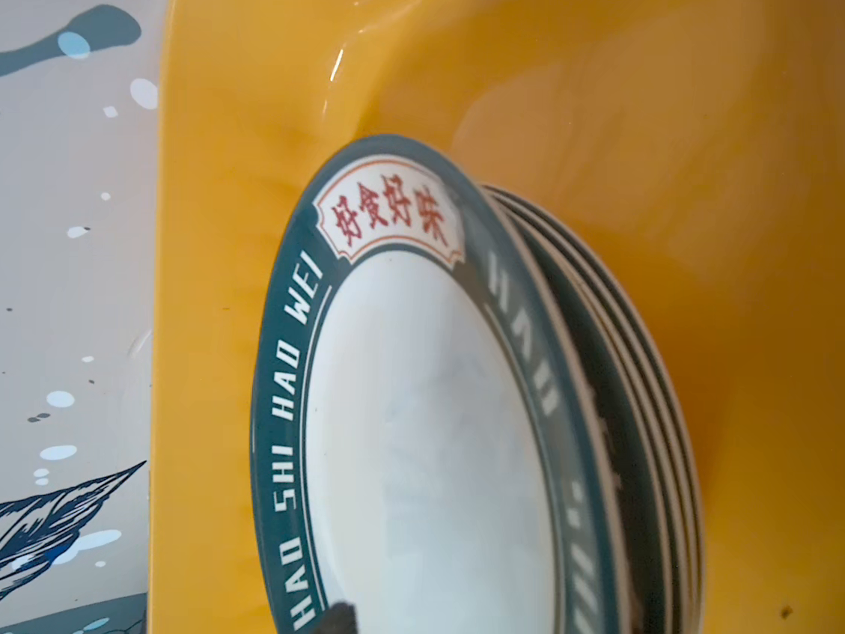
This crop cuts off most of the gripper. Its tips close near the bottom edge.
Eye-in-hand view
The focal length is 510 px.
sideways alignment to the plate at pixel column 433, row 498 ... 0.9 centimeters to the left
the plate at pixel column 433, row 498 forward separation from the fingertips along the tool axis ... 4.5 centimeters
